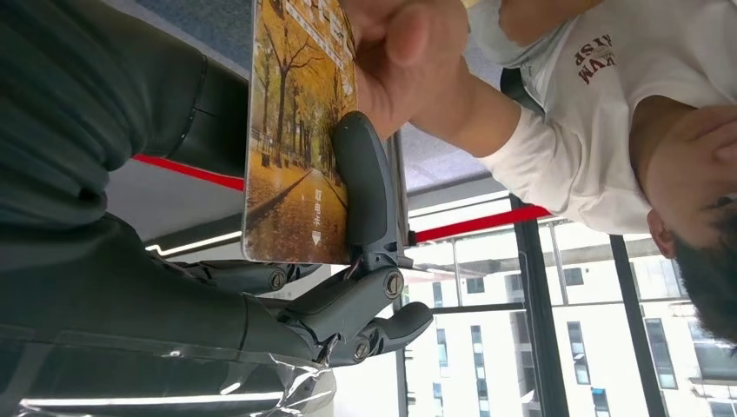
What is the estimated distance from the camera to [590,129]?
1.979ft

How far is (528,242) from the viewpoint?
2.241 metres

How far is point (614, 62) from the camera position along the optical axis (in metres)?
0.604

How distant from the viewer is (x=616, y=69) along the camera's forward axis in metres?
0.601

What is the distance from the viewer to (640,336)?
1.796 m

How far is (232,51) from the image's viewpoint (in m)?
1.507

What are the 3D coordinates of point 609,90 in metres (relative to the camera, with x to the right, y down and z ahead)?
(0.390, -0.198, 0.596)

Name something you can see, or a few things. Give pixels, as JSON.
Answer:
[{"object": "autumn tree avenue", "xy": [297, 138]}]

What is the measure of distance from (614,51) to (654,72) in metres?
0.074

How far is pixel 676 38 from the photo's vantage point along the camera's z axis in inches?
21.62

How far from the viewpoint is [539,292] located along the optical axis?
2139 millimetres

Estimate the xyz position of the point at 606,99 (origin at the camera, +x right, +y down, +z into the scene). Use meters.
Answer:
(0.384, -0.183, 0.595)
